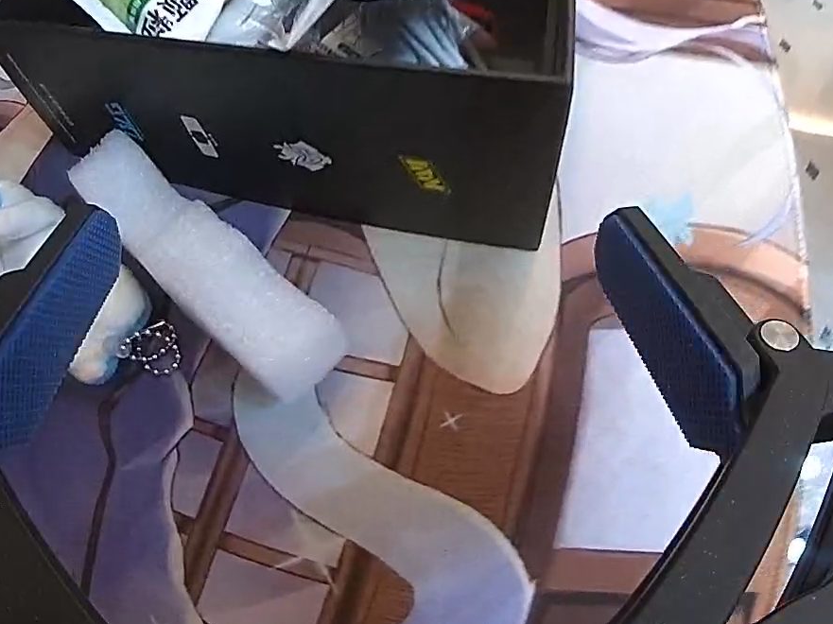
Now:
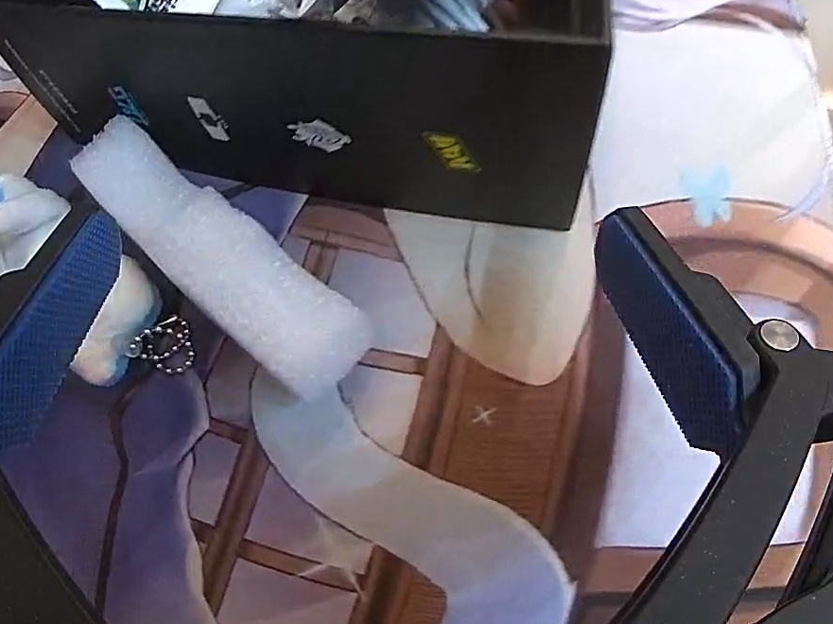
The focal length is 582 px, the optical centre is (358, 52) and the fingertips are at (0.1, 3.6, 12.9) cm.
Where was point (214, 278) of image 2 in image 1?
[203, 285]
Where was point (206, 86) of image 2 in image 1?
[199, 106]
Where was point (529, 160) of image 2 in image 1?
[497, 185]
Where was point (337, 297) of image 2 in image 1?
[316, 306]
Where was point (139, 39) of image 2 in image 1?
[137, 60]
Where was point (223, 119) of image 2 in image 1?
[213, 137]
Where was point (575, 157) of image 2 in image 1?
[541, 184]
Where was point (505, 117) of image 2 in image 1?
[476, 146]
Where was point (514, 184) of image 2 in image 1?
[484, 207]
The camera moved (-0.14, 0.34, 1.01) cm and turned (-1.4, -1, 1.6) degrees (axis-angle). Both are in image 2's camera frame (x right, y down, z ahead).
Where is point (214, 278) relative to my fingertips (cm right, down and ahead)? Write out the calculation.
In image 1: (203, 285)
Lens distortion: too large to triangulate
Depth ~ 12.0 cm
Right of the camera ~ -3.2 cm
Down from the camera ~ 5.0 cm
From the fingertips = (right, down, depth) - fingertips = (-3.2, 5.0, 12.0) - (0.1, 3.6, 12.9) = (-3.3, 1.4, -0.9) cm
Between the fingers? maybe
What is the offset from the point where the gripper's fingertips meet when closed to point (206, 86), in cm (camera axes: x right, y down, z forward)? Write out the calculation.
In image 1: (199, 106)
Lens distortion: too large to triangulate
Depth ~ 13.8 cm
Right of the camera = (x - centre x) * depth / focal length = (206 - 358) * 13.8 / 582 = -3.6 cm
Down from the camera = (y - centre y) * depth / focal length = (86 - 52) * 13.8 / 582 = 0.8 cm
From the fingertips = (right, down, depth) - fingertips = (-3.6, 0.8, 13.8) - (0.1, 3.6, 12.9) = (-3.7, -2.8, 0.9) cm
Between the fingers? no
